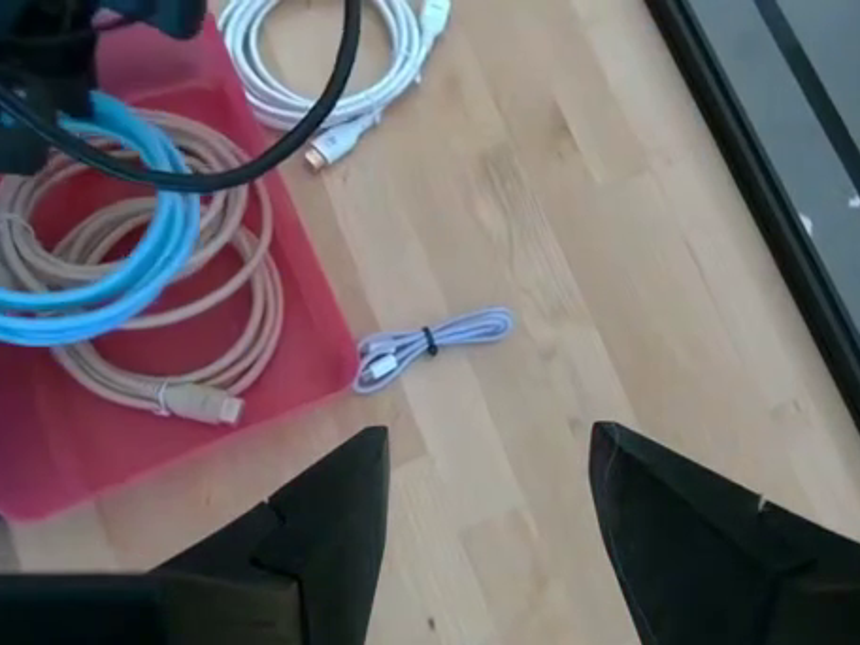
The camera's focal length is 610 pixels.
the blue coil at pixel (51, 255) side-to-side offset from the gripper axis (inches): 8.7 left
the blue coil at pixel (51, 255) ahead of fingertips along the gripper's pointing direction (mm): 235
